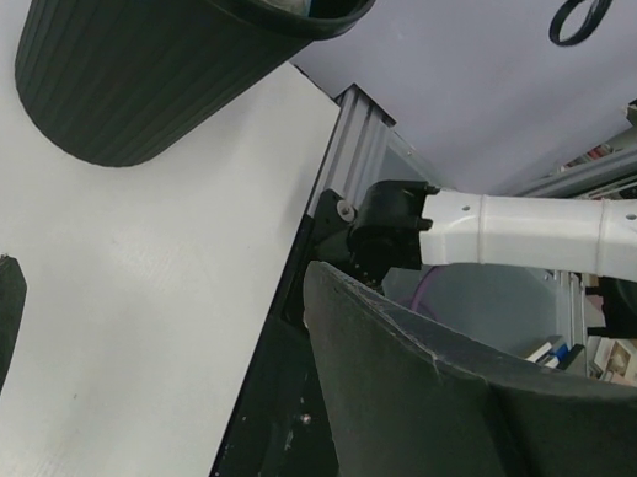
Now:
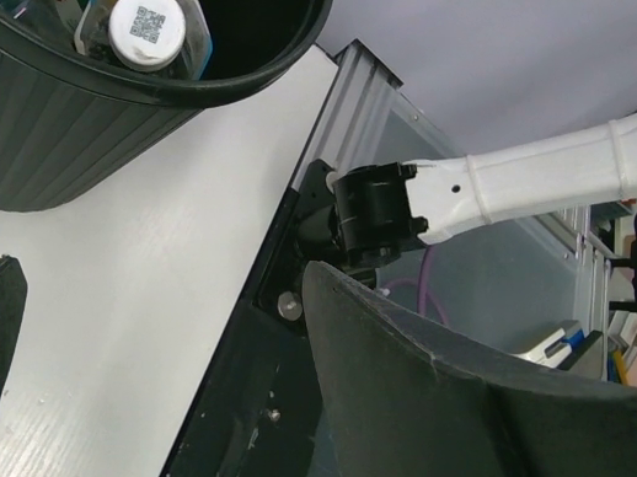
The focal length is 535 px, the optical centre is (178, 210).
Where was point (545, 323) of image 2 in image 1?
[533, 339]
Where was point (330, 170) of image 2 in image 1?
[339, 198]
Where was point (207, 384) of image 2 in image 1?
[246, 390]
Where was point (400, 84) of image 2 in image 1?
[393, 123]
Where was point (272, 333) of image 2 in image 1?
[298, 345]
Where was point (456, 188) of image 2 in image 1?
[466, 208]
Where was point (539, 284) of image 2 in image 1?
[525, 303]
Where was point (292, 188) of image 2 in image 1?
[307, 215]
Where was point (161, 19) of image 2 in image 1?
moved
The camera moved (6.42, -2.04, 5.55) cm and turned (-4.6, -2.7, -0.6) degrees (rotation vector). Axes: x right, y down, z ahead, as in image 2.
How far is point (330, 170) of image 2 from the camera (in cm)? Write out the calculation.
Same point in image 1: (339, 198)
Lens distortion: small
Without the rotation = (339, 198) rotated by (4.6, 2.7, 0.6) degrees = (368, 156)
Parallax in x = 368 - 330 = 38 px
Pixels from centre = 368 - 178 = 190 px
Depth = (focal length × move right - pixels from centre × move ahead) / parallax = (535 × 6.42 - 190 × 5.55) / 38 = (3434.7 - 1054.5) / 38 = 2380.2 / 38 = 62.6 cm
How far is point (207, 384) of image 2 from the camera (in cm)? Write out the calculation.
Same point in image 1: (246, 390)
Lens distortion: small
Without the rotation = (246, 390) rotated by (4.6, 2.7, 0.6) degrees = (268, 345)
Parallax in x = 268 - 207 = 61 px
Pixels from centre = 268 - 178 = 90 px
Depth = (focal length × move right - pixels from centre × move ahead) / parallax = (535 × 6.42 - 90 × 5.55) / 61 = (3434.7 - 499.5) / 61 = 2935.2 / 61 = 48.1 cm
